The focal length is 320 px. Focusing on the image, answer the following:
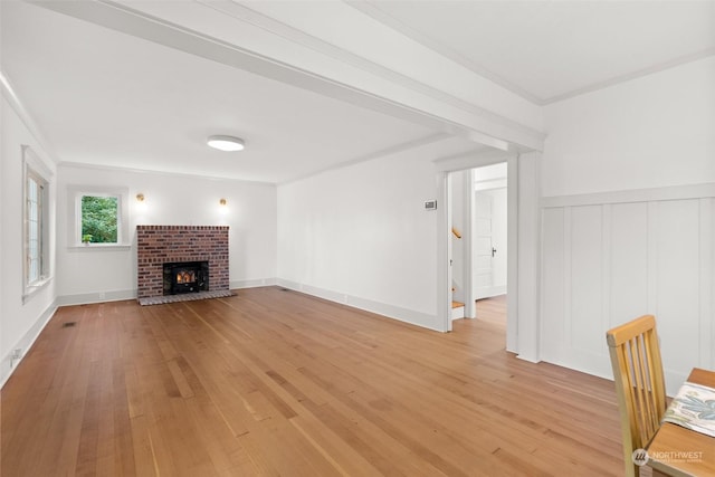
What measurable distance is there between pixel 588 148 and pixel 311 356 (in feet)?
11.1

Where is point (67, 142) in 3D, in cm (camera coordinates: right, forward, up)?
(-414, 459, 137)

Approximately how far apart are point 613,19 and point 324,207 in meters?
5.06

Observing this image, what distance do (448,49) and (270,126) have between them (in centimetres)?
235

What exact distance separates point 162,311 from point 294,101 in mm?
4394

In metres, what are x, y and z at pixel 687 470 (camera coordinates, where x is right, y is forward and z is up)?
(0.81, 0.78, -0.57)

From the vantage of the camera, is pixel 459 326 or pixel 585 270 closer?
pixel 585 270

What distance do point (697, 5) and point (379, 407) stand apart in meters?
3.27

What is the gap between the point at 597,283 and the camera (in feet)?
9.56

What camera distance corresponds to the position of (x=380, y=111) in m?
2.24

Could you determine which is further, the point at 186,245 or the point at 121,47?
the point at 186,245

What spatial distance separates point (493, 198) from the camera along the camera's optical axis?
6902mm

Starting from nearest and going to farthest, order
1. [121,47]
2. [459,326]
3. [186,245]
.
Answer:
[121,47] < [459,326] < [186,245]

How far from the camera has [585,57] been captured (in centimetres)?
244

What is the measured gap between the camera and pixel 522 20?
6.64 ft

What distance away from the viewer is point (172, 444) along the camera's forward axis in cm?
198

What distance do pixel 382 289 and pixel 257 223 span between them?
428 cm

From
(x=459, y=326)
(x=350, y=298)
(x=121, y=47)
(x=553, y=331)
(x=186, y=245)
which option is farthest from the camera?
(x=186, y=245)

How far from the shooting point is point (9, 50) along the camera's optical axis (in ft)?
7.62

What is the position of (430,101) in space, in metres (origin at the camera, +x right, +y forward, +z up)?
(0.52, 2.29, 0.98)

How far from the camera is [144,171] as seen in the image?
6.48 meters

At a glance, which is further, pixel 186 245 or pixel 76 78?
pixel 186 245

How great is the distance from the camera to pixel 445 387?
272cm
